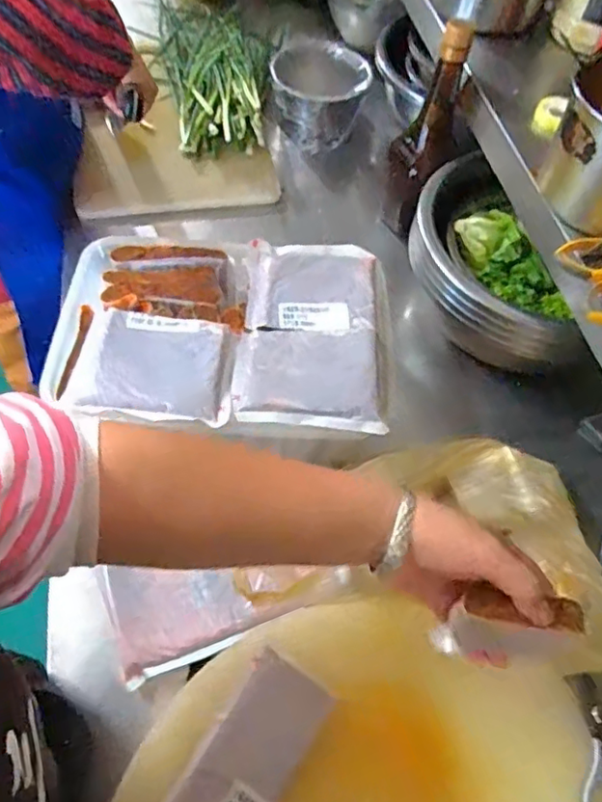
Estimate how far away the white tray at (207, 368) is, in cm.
58.4
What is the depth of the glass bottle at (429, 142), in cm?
74.2
